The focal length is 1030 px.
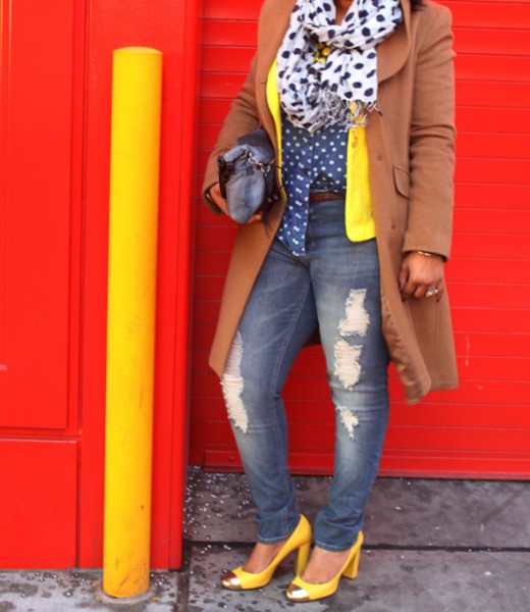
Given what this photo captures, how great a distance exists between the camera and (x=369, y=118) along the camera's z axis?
2777 mm

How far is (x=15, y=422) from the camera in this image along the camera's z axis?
3.04 metres

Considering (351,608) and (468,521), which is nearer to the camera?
(351,608)

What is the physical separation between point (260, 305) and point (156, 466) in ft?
1.94

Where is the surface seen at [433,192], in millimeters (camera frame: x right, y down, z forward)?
(462, -311, 2809)

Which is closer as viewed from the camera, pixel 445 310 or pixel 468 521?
pixel 445 310

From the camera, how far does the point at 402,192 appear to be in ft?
9.30

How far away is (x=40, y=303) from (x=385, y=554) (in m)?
1.41

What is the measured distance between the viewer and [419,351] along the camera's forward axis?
2932mm

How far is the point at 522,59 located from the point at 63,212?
1.76 meters

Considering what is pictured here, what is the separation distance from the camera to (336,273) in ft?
9.44

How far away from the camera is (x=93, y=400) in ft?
9.98

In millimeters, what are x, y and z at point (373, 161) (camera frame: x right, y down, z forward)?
(295, -391, 2783)

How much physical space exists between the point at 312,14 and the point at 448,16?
0.40 meters

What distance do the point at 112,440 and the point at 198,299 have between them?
0.95m

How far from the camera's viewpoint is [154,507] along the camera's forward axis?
3.12 metres

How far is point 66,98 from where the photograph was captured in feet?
9.41

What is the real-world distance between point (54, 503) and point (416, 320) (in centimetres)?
121

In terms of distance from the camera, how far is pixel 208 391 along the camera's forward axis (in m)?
3.87

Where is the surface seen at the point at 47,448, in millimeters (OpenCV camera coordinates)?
(-651, 425, 3068)

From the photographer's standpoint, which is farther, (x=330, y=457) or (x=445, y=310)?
(x=330, y=457)
